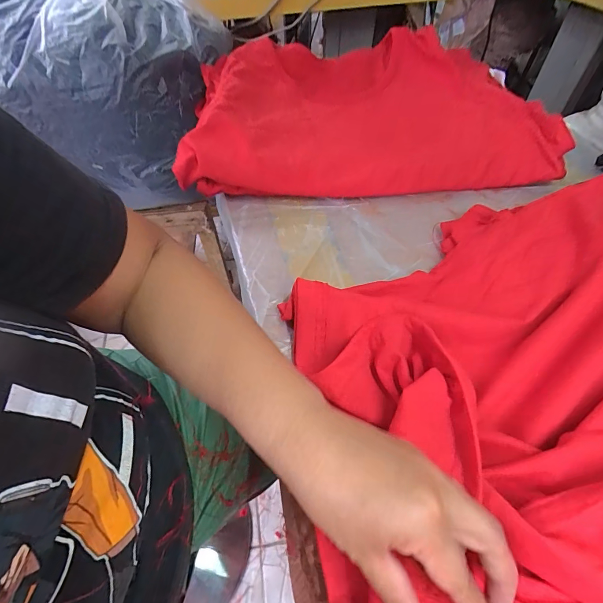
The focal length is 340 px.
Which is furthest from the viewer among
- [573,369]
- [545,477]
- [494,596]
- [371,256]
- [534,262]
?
[371,256]

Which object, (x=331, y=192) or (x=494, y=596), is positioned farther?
(x=331, y=192)

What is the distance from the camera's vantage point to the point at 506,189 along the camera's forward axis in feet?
1.484

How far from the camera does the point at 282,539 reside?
2.623ft

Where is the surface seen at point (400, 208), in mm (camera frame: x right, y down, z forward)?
(127, -120, 445)

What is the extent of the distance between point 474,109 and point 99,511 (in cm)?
63.4

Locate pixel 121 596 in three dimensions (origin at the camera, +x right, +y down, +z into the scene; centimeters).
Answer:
(-11.1, 18.2, 21.3)

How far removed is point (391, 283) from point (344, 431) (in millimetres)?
201

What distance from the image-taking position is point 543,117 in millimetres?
449

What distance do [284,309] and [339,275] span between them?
0.270 feet

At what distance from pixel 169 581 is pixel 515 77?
209.1 cm

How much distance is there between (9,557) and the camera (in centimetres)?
14.4

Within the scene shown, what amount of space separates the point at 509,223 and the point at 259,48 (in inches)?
18.73

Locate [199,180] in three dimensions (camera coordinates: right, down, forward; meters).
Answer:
(-0.123, -0.147, 0.418)

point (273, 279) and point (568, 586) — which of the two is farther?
point (273, 279)

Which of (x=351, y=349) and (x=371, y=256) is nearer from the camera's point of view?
(x=351, y=349)

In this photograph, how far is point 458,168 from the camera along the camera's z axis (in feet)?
1.505

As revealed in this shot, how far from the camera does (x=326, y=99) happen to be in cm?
56.7

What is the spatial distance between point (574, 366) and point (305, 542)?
0.829ft

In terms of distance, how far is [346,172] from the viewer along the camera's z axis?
1.493 ft

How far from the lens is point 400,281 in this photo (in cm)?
36.1

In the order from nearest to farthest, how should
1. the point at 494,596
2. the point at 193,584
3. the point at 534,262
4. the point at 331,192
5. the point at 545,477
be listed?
the point at 494,596 < the point at 545,477 < the point at 534,262 < the point at 331,192 < the point at 193,584

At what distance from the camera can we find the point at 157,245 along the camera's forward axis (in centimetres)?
26.4
